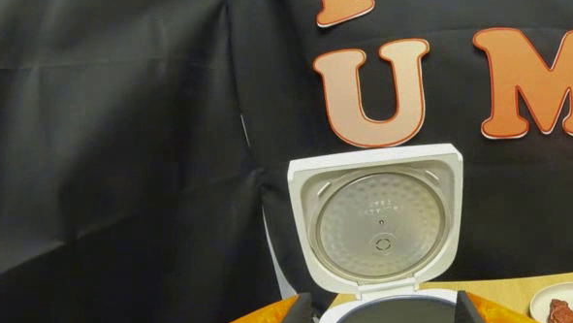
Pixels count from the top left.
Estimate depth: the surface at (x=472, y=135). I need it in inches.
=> That's 25.3 inches.
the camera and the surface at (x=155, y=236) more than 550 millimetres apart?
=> Yes.
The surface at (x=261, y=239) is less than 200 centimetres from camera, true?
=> Yes.
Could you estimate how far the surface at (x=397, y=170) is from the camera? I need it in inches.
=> It's about 15.1 inches away.
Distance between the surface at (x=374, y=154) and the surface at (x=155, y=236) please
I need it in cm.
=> About 59.3 centimetres apart.
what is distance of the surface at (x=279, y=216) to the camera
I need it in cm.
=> I'd say 107.6 centimetres.
